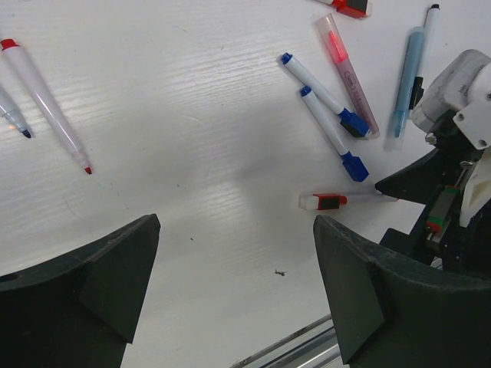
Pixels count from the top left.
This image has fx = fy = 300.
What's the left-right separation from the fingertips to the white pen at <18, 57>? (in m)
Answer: I'd say 0.131 metres to the left.
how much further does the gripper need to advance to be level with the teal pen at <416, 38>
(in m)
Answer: 0.207 metres forward.
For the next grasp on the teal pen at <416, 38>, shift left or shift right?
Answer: Looks like right.
